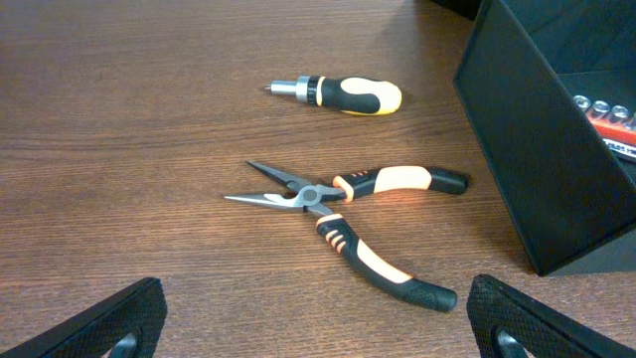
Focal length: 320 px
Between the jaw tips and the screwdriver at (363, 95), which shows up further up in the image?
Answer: the screwdriver at (363, 95)
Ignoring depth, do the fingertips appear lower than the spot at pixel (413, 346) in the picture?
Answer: no
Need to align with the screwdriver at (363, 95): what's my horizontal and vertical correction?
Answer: 3.5 centimeters to the right, then 2.0 centimeters up
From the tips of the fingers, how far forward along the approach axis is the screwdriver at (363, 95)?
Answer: ~18.3 centimeters
